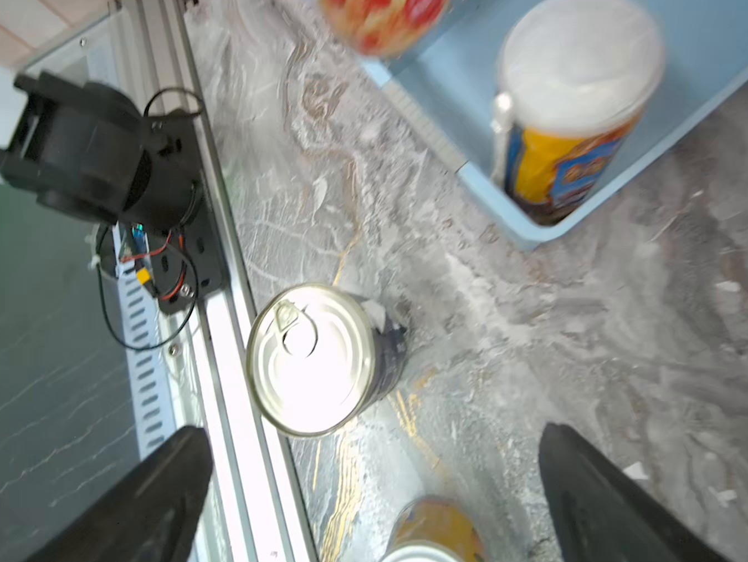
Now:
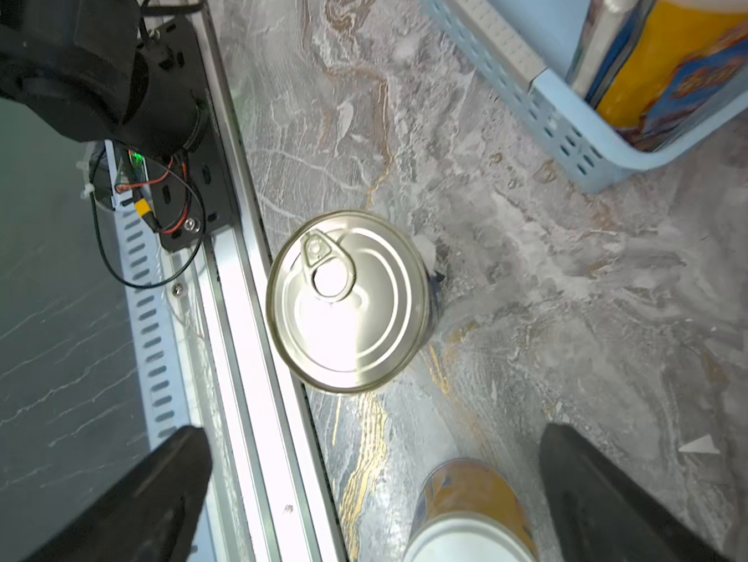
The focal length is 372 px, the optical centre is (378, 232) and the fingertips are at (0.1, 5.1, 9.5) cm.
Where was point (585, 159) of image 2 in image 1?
[509, 230]
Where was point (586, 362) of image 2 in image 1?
[531, 401]
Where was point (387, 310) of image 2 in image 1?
[344, 364]
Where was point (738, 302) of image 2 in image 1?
[653, 342]
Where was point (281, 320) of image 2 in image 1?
[258, 377]
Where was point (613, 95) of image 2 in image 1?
[522, 180]
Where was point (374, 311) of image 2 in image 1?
[334, 366]
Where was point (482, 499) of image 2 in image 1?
[439, 530]
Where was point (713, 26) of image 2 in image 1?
[567, 145]
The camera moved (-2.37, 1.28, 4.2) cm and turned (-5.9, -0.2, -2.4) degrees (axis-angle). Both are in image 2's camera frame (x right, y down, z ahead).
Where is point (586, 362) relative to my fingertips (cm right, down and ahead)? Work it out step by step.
Match in image 1: (531, 401)
Lens distortion: small
Corrected for the turn = (531, 401) rotated by (5.9, 0.2, 2.4) degrees = (520, 363)
Parallax in x = 520 - 586 = -66 px
Pixels from centre = 520 - 378 = 142 px
Depth = (focal length * move right - pixels from centre * move ahead) / parallax = (372 * (-2.37) - 142 * 4.2) / (-66) = (-881.64 - 596.4) / (-66) = -1478.04 / (-66) = 22.4 cm
Right of the camera ≈ 12.6 cm
Down from the camera ≈ 7.3 cm
Offset = (right, down, depth) - fingertips = (12.6, 7.3, 22.4) - (0.1, 5.1, 9.5) = (12.5, 2.2, 12.9) cm
Would the fingertips close on that exact spot? no
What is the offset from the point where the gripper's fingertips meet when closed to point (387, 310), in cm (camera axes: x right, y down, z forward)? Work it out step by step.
Match in image 1: (344, 364)
Lens distortion: small
Corrected for the turn = (344, 364) rotated by (5.9, 0.2, 2.4) degrees = (342, 321)
Parallax in x = 342 - 387 = -45 px
Pixels from centre = 342 - 378 = -36 px
Depth = (focal length * move right - pixels from centre * move ahead) / parallax = (372 * (-2.37) - (-36) * 4.2) / (-45) = (-881.64 - (-151.2)) / (-45) = -730.44 / (-45) = 16.2 cm
Right of the camera ≈ 0.4 cm
Down from the camera ≈ 3.2 cm
Offset = (right, down, depth) - fingertips = (0.4, 3.2, 16.2) - (0.1, 5.1, 9.5) = (0.3, -1.9, 6.7) cm
Would the fingertips close on that exact spot? no
